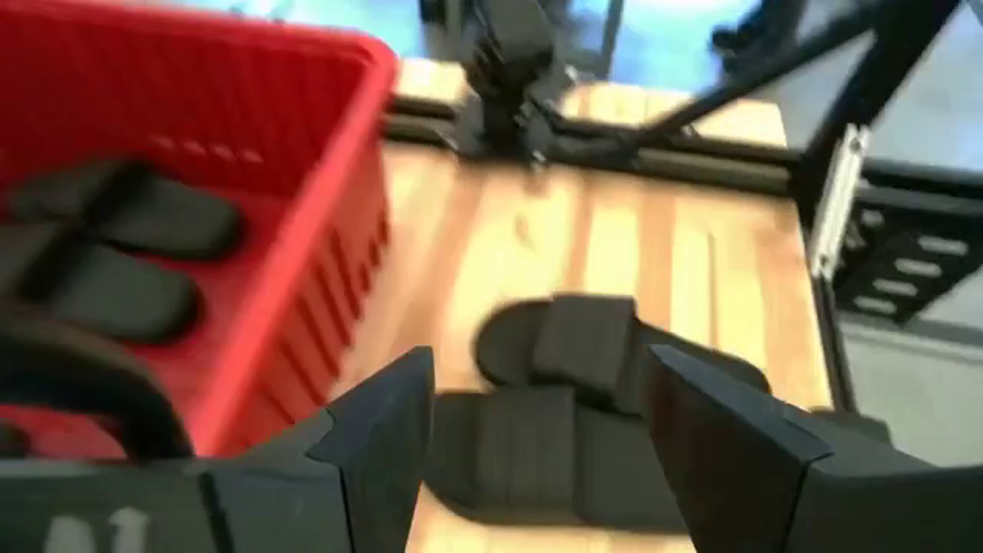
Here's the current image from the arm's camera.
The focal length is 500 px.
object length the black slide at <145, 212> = 21.0 cm
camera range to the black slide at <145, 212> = 51.2 cm
